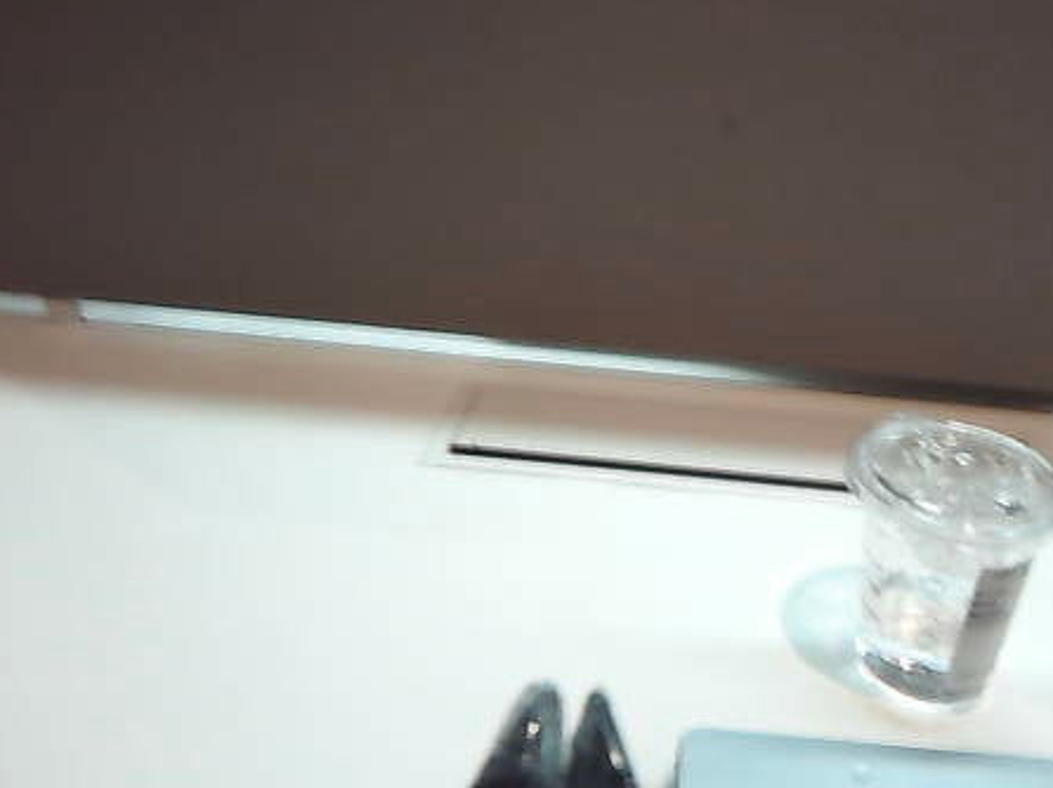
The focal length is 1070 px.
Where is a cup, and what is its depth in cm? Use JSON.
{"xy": [962, 498], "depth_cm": 44.5}
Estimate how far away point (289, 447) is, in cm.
64.2
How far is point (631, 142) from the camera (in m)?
0.701
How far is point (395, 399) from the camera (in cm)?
70.8
